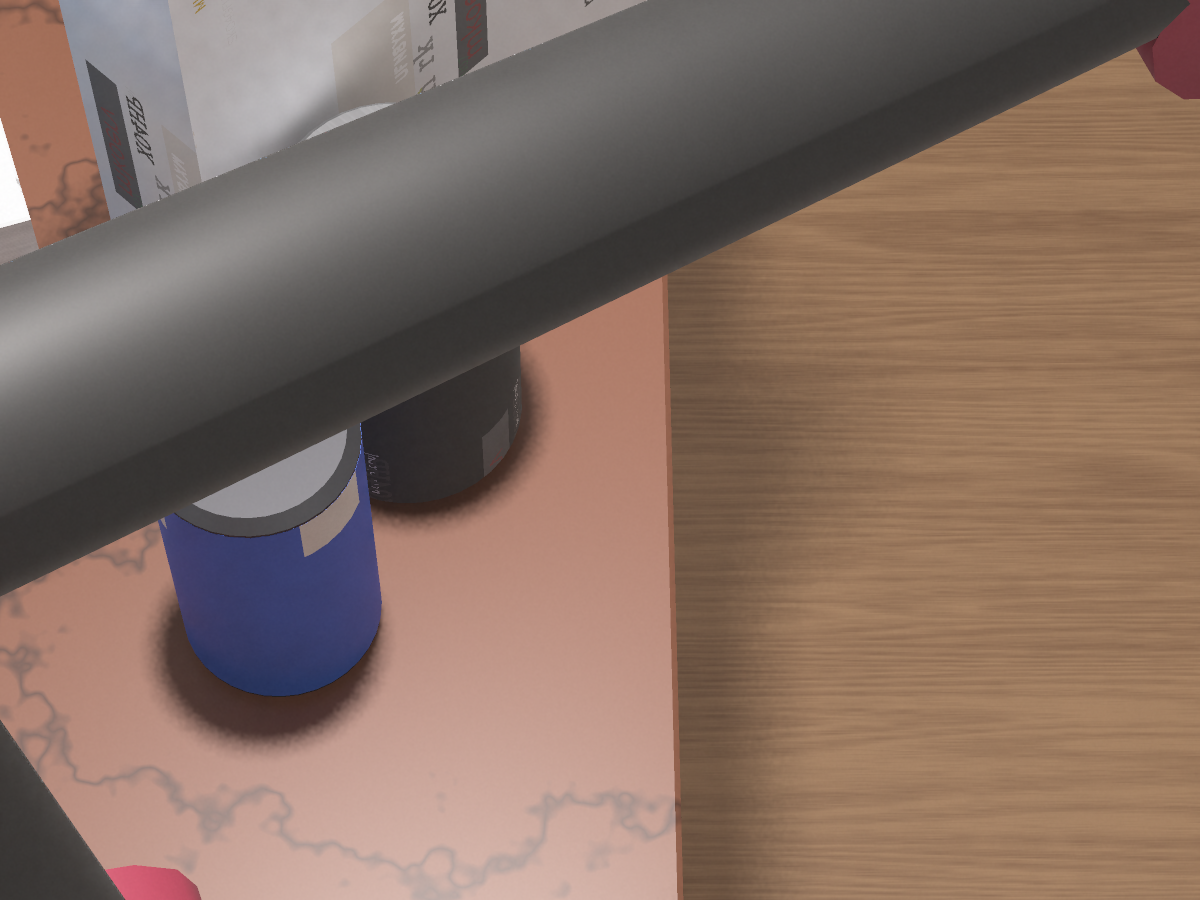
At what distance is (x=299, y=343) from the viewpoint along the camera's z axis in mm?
587

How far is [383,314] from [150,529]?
45.4 centimetres

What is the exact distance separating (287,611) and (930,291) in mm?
1050

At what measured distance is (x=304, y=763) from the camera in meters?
0.99

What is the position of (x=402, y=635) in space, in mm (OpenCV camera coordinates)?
(-66, 62, 1017)

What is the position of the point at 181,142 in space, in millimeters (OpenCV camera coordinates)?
(-127, -93, 922)

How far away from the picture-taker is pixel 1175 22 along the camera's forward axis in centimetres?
76.1

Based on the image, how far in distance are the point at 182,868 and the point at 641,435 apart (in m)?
0.22

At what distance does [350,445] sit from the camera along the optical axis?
2.998 ft

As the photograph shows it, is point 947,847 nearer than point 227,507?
No

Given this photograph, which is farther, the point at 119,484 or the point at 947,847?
the point at 947,847

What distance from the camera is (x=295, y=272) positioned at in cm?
58.8

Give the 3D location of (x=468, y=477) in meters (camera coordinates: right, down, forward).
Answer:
(-0.045, 0.009, 1.032)

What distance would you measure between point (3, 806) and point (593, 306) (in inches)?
6.39

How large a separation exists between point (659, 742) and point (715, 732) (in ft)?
2.61

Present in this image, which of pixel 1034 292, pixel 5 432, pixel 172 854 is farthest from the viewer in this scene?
pixel 1034 292

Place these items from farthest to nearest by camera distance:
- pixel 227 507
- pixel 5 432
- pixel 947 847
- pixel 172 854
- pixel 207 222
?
pixel 947 847, pixel 172 854, pixel 227 507, pixel 207 222, pixel 5 432

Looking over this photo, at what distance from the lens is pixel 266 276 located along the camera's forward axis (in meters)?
0.58

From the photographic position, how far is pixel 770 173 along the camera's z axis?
66.5 centimetres

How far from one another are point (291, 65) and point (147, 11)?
69 mm

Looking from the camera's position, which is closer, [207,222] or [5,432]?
[5,432]

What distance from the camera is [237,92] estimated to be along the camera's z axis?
36.01 inches

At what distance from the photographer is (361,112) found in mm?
954
